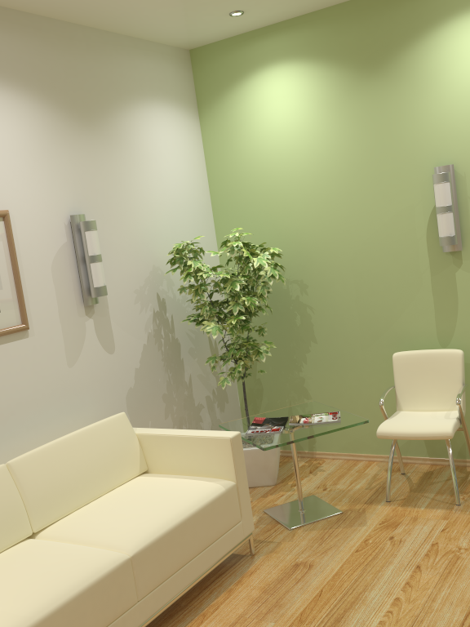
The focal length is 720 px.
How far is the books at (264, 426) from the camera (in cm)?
464.1
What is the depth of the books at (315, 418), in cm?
465.1
